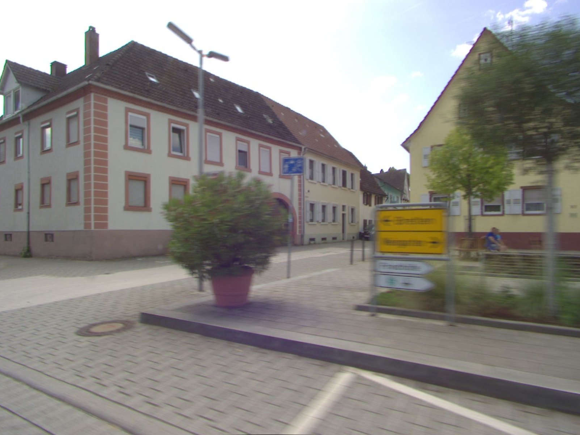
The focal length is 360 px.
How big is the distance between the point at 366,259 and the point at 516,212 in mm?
11336

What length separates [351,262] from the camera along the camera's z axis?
1320 cm

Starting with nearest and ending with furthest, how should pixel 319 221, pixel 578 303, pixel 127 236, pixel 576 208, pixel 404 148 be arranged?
pixel 578 303 → pixel 127 236 → pixel 576 208 → pixel 404 148 → pixel 319 221

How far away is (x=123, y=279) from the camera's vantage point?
9689 millimetres

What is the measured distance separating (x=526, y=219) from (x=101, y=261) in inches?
878

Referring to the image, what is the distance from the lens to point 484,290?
5669 millimetres

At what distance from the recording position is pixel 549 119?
5142 mm

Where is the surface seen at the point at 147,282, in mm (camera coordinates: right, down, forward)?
(-3777, 1656, 9207)

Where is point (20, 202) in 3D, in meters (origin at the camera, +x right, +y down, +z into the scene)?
(-14.54, -0.80, 18.45)

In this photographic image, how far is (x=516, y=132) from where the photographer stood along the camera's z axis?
6093 millimetres

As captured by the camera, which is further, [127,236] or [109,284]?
[127,236]

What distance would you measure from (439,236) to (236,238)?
2.72m

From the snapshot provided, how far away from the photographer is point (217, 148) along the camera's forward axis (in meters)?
19.9

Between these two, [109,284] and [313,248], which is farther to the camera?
[313,248]

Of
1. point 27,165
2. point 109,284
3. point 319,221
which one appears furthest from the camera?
point 319,221

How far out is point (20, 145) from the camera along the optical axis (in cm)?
1870

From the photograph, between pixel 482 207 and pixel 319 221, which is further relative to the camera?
pixel 319 221

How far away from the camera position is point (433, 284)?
485 cm

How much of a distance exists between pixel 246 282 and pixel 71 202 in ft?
44.5

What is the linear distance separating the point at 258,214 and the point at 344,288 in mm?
3250

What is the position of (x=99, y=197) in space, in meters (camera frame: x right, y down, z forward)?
(-8.13, -0.83, 14.72)

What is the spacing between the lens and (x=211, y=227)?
5033mm

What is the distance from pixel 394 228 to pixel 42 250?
18113mm
